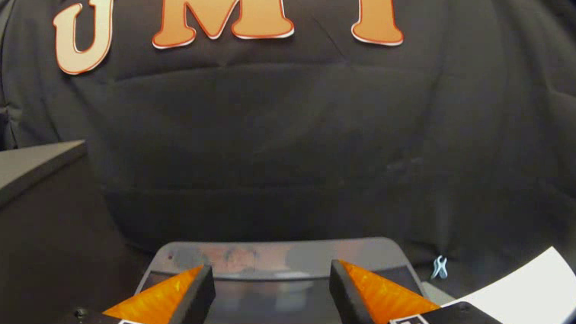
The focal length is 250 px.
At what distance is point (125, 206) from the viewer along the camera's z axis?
75.1 centimetres

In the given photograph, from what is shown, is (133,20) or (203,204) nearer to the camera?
(133,20)

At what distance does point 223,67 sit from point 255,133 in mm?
217

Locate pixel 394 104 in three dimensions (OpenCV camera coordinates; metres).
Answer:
(0.312, -0.192, 0.669)

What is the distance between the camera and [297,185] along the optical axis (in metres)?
0.739

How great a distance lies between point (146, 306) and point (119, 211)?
2.922ft

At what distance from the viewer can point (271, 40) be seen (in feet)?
1.828

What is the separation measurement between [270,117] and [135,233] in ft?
2.393

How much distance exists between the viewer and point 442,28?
579 millimetres

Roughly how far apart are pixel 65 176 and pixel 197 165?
1.607 feet

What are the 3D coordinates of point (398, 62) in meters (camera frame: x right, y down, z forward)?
(0.319, -0.326, 0.616)

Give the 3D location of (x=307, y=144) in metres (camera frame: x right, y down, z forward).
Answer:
(0.054, -0.056, 0.688)

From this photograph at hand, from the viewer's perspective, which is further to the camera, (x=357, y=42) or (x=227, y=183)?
(x=227, y=183)

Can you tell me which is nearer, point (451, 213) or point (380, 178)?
point (380, 178)

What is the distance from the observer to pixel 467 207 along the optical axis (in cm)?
87.7

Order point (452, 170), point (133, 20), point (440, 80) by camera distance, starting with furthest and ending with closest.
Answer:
point (452, 170)
point (440, 80)
point (133, 20)

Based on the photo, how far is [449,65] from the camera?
2.069 feet

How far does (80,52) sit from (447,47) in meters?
1.172

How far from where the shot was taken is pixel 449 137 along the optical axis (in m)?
0.736

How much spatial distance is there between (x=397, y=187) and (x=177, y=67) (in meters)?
0.804

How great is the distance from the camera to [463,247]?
985mm

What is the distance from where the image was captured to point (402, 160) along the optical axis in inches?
29.84

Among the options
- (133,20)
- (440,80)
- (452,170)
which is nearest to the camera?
(133,20)
